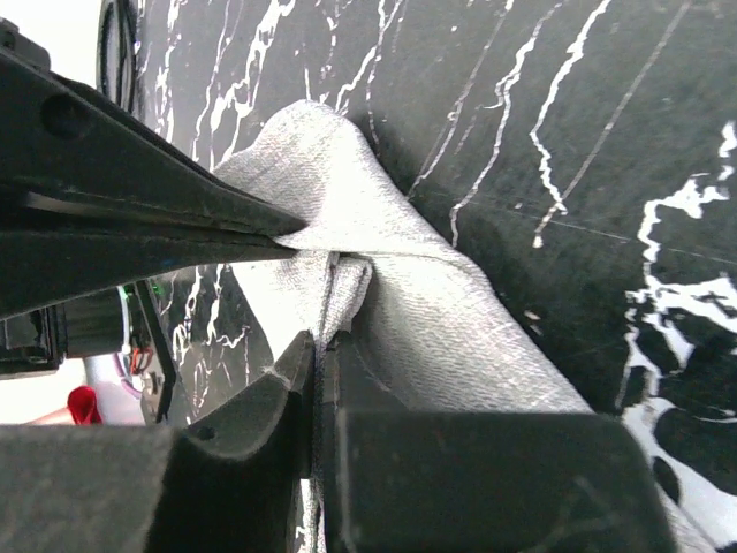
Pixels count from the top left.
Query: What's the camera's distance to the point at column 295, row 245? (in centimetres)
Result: around 14.6 cm
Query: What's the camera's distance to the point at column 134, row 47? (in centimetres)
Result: around 40.8 cm
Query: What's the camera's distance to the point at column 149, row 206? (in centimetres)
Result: around 10.7 cm
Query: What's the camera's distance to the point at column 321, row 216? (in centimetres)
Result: around 15.2 cm
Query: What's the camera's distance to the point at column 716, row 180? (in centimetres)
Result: around 9.1 cm
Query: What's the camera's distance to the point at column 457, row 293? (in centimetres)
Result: around 12.4 cm
